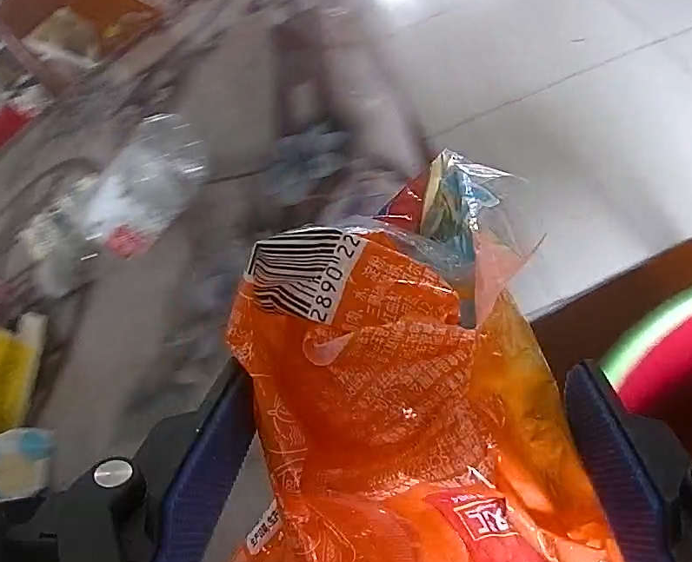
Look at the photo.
> Locate the orange snack bag and estimate the distance from the camera (cm). Answer "absent" if you can't see it.
(413,432), 9.2 cm
> How far is the spot at pixel (515,141) from where the picture was taken in cm?
122.9 cm
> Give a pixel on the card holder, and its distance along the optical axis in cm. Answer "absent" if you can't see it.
absent
